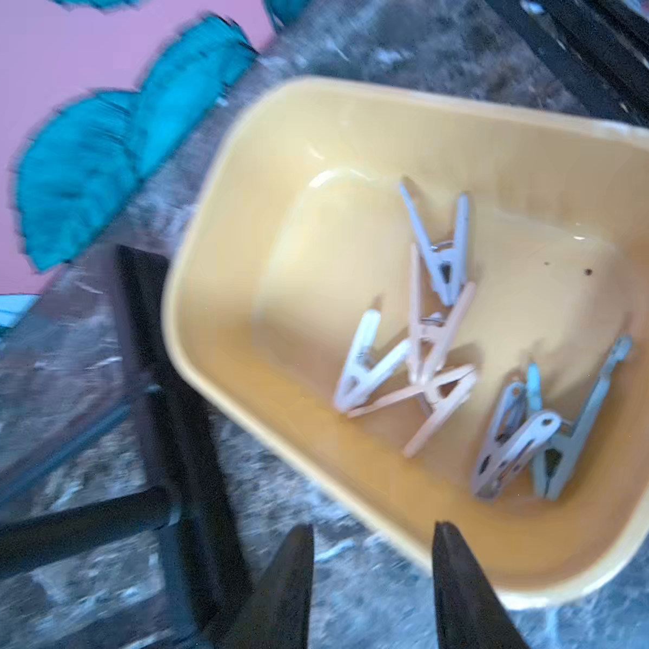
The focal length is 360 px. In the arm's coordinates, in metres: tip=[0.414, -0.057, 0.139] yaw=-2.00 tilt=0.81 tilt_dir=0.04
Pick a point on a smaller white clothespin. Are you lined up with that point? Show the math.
Smaller white clothespin: pixel (359, 379)
Where the gripper would land if it went straight down: (457, 487)
Gap right in the picture ~ -0.053 m
Gap up in the picture ~ 0.053 m
Picture right, in the arm's axes = (cos(yaw), sin(yaw)) = (cos(-2.00), sin(-2.00)) = (-0.416, -0.909)
Picture up, in the arm's axes = (-sin(yaw), cos(yaw)) = (0.909, -0.416)
Move = gap right * picture right + gap up * picture up = -0.053 * (-0.416, -0.909) + 0.053 * (0.909, -0.416) = (0.070, 0.026) m
New position = tip + move = (0.414, -0.057) + (0.070, 0.026) = (0.484, -0.031) m
Length of the move = sqrt(0.070**2 + 0.026**2) = 0.075 m
Lined up (within 0.02 m)? 0.075 >= 0.02, so no
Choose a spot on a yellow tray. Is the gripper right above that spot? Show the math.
Yellow tray: pixel (612, 235)
Where the gripper would land if it went straight down: (457, 487)
Gap right in the picture ~ 0.079 m
Gap up in the picture ~ 0.109 m
Picture right, in the arm's axes = (cos(yaw), sin(yaw)) = (cos(-2.00), sin(-2.00)) = (-0.416, -0.909)
Picture up, in the arm's axes = (-sin(yaw), cos(yaw)) = (0.909, -0.416)
Move = gap right * picture right + gap up * picture up = 0.079 * (-0.416, -0.909) + 0.109 * (0.909, -0.416) = (0.066, -0.117) m
New position = tip + move = (0.414, -0.057) + (0.066, -0.117) = (0.480, -0.174) m
Length of the move = sqrt(0.066**2 + (-0.117)**2) = 0.134 m
Lined up (within 0.02 m)? 0.134 >= 0.02, so no
